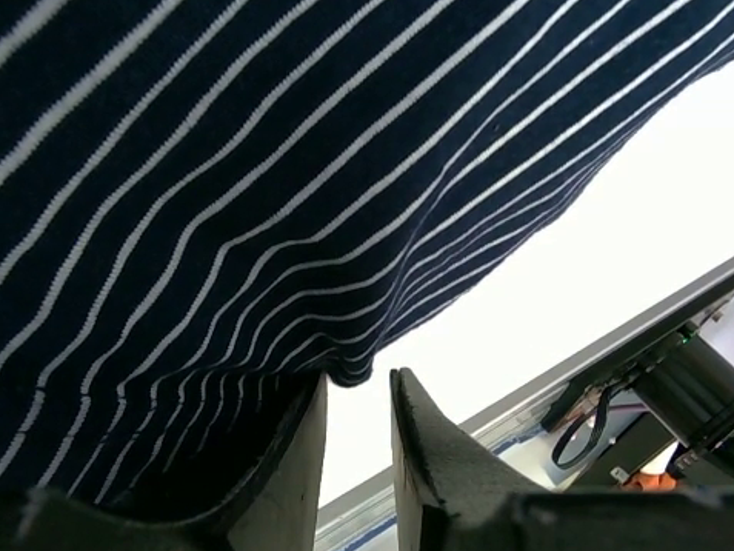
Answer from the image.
Which sits in front relative to the camera, the spot at pixel (691, 203) or the spot at pixel (236, 93)?
A) the spot at pixel (236, 93)
B) the spot at pixel (691, 203)
A)
The spot at pixel (176, 236) — depth?
A) 0.037 m
B) 0.174 m
C) 0.080 m
D) 0.378 m
C)
For the spot at pixel (448, 150) and the spot at pixel (628, 297), which is farther from the camera?
A) the spot at pixel (448, 150)
B) the spot at pixel (628, 297)
B)
